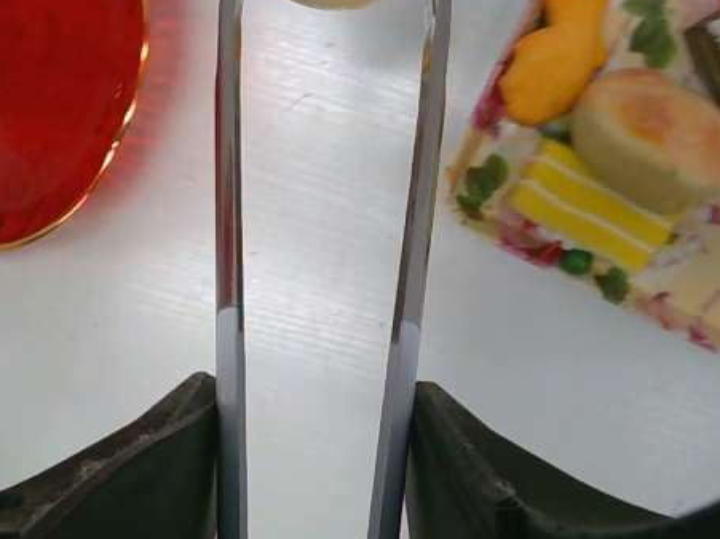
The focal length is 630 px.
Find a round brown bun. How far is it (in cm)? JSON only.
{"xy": [653, 139], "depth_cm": 22.8}
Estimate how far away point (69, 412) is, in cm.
37.6
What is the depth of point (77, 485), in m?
0.080
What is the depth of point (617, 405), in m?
0.317
